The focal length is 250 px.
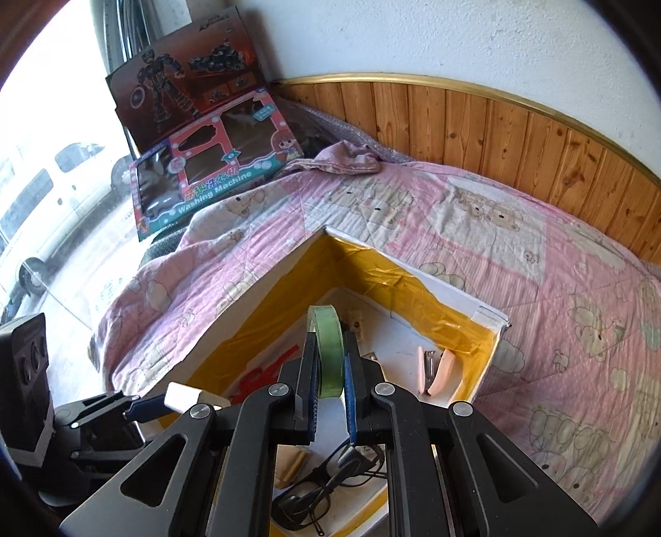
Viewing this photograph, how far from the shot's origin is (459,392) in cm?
23.3

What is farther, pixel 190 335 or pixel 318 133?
pixel 318 133

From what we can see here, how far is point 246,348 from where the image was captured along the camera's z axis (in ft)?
0.93

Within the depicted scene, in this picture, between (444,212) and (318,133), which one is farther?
(318,133)

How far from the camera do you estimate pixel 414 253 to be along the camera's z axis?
1.310 ft

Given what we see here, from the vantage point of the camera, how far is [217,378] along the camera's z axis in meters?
0.27

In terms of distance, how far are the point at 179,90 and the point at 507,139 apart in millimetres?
854

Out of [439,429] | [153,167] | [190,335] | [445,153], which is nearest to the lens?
[439,429]

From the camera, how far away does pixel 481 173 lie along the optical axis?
48.1 cm

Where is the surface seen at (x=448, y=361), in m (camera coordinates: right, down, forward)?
(0.140, 0.102, 0.257)

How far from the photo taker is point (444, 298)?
224mm

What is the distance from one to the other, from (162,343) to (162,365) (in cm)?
4.3

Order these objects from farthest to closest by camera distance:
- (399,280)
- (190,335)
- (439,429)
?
(190,335)
(399,280)
(439,429)

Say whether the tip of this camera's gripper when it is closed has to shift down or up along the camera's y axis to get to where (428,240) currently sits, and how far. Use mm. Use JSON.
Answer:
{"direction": "up", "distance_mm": 94}

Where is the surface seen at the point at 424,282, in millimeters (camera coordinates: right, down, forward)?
(92, 8, 230)

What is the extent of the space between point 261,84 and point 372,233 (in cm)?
57.5

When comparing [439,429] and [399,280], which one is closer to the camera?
[439,429]

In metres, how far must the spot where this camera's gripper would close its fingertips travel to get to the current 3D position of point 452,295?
0.14

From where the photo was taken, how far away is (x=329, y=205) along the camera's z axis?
1.698 ft

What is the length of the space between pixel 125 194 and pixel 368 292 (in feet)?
15.24

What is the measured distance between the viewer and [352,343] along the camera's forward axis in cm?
10.7

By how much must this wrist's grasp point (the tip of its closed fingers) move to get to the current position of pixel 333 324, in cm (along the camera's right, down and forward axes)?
(0.2, -1.3, -1.4)

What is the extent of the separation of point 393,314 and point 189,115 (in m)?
0.75

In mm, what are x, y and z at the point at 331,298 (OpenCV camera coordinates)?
(6, 36, 364)

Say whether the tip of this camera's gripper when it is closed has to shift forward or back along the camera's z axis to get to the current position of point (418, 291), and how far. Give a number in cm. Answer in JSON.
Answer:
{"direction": "forward", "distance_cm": 12.0}

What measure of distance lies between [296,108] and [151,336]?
2.255 ft

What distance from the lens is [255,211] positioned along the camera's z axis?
0.54m
